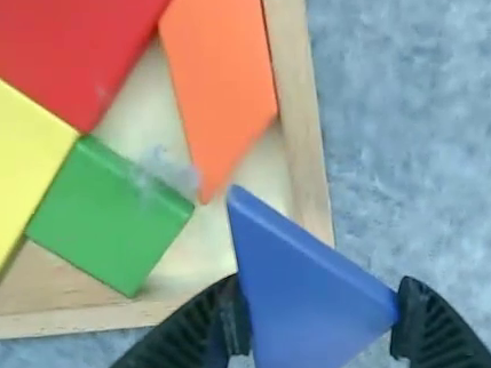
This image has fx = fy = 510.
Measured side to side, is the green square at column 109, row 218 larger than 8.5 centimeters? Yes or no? no
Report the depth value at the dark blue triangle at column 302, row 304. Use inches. Looks like 4.4 inches.
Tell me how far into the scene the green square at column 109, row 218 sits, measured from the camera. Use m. 0.144 meters, roughly.
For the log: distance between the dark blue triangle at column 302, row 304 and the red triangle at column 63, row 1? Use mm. Around 91 millimeters.
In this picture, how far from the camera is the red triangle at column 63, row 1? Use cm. Maybe 12.3 centimeters.
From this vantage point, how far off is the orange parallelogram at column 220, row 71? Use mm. Somewhere near 128 millimeters.
